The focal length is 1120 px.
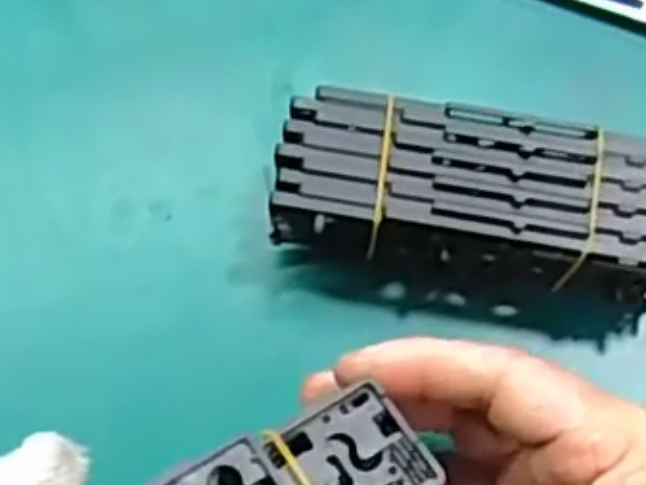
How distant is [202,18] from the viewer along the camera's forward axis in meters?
0.412

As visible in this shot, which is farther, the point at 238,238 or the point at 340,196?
the point at 238,238

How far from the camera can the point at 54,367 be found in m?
0.359

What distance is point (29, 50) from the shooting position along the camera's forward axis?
40.8 centimetres

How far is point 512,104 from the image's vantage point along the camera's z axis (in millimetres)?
402

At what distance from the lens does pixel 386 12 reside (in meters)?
0.410

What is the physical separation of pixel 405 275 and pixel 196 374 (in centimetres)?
7.7

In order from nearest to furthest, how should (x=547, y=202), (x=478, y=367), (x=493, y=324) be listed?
(x=478, y=367) < (x=547, y=202) < (x=493, y=324)

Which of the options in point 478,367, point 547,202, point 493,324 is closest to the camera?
point 478,367

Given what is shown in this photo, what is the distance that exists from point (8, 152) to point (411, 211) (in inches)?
5.91

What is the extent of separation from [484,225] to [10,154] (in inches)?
6.72

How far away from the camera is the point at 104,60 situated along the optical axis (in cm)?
40.5

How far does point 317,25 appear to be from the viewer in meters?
0.411

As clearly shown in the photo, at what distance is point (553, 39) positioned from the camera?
404 millimetres

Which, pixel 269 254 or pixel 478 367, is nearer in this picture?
pixel 478 367

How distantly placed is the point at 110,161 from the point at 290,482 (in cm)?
15.6

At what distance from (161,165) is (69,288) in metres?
0.053

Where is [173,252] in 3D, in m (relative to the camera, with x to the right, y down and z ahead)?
(-0.050, 0.003, 0.378)

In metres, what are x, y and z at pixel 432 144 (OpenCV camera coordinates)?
(0.034, -0.030, 0.343)

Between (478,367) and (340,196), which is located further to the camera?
(340,196)

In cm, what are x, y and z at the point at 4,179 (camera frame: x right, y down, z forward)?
(-11.0, -2.2, 39.0)

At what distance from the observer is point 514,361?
296 millimetres

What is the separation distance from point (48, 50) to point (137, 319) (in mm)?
110
